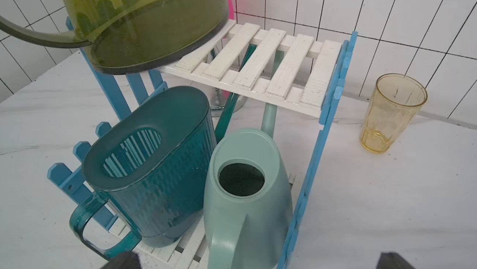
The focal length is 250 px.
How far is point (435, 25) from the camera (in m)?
0.489
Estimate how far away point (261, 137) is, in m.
0.295
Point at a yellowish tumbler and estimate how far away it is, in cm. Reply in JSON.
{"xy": [393, 113], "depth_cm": 43.2}
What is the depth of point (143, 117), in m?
0.313
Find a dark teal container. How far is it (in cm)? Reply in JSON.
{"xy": [151, 162], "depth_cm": 27.2}
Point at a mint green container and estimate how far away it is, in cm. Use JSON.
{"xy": [247, 200], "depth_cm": 25.6}
